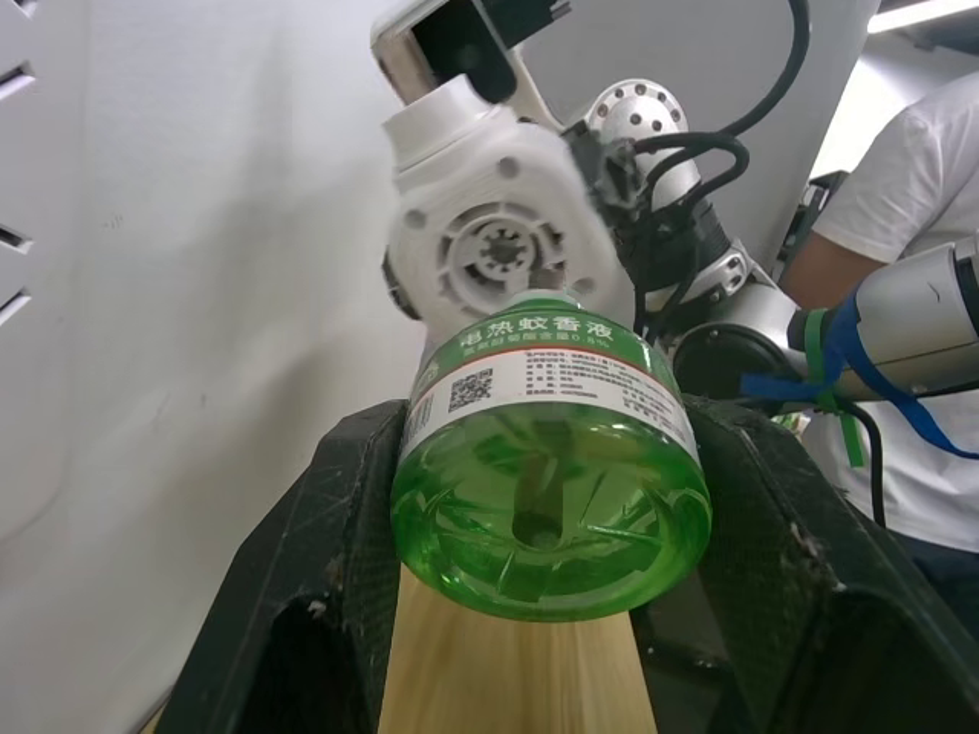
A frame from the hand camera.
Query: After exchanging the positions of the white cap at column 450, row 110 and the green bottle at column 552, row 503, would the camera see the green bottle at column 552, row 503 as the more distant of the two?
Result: yes
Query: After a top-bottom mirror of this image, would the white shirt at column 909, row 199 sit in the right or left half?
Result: right
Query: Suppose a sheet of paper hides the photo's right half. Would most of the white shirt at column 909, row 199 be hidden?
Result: yes
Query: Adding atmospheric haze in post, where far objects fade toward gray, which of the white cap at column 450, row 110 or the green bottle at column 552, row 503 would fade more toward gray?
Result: the white cap
